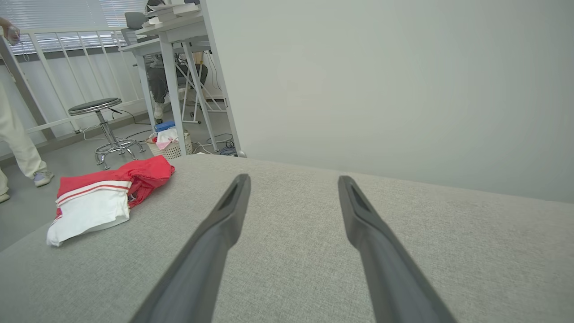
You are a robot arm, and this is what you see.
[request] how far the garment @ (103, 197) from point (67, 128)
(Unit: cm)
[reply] 284.7
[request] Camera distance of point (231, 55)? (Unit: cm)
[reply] 70.4
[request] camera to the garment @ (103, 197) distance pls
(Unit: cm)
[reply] 36.6
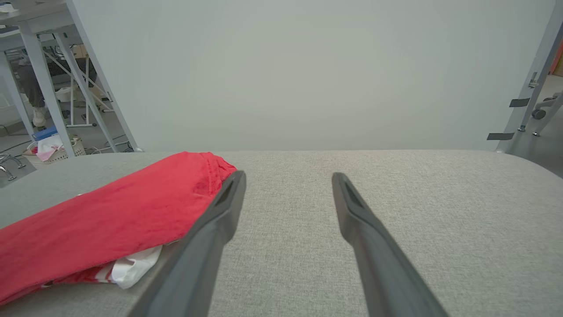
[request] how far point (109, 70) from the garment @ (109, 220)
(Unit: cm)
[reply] 66.5
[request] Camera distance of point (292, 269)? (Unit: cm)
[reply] 20.6
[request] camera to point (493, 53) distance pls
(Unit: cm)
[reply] 46.4
